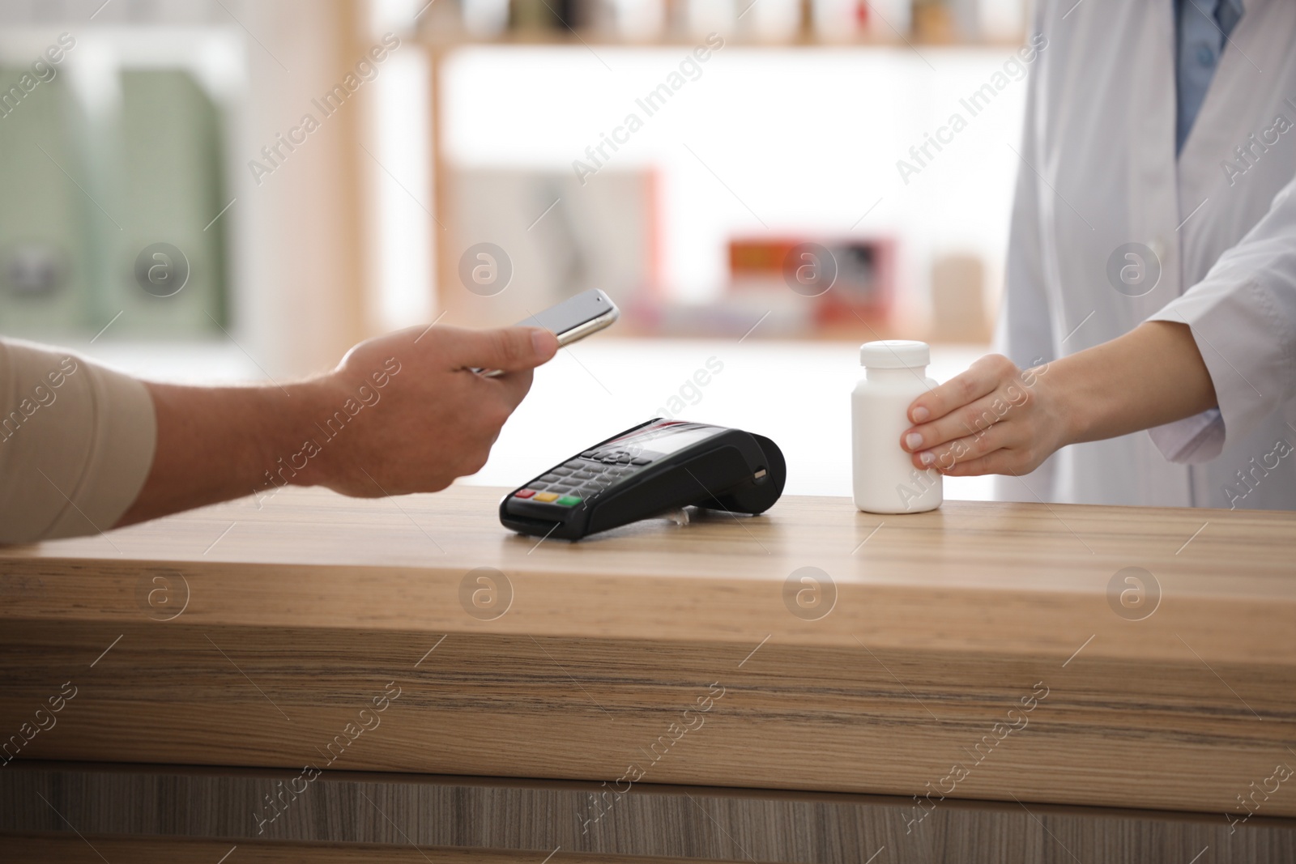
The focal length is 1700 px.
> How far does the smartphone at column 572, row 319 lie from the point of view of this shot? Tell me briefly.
Close to 42.5 in.
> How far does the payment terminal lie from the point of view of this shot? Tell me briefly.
Close to 39.8 in.
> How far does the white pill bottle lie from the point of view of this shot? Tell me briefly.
Close to 41.5 in.
